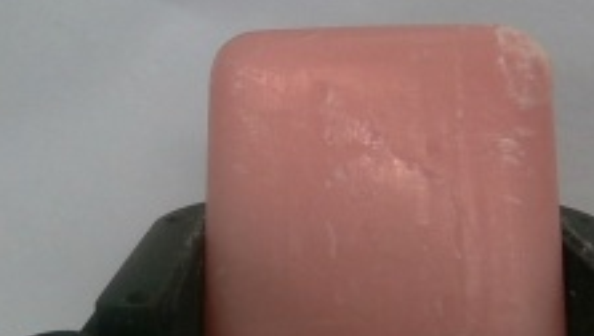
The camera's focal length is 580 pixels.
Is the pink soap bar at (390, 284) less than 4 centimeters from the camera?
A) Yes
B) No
B) No
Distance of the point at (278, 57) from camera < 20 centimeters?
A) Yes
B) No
A) Yes
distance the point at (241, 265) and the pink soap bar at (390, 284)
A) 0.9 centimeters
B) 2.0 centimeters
B) 2.0 centimeters
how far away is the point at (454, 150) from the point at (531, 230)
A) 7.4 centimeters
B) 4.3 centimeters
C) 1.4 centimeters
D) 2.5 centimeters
C) 1.4 centimeters
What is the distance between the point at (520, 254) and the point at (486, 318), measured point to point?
0.9 centimeters
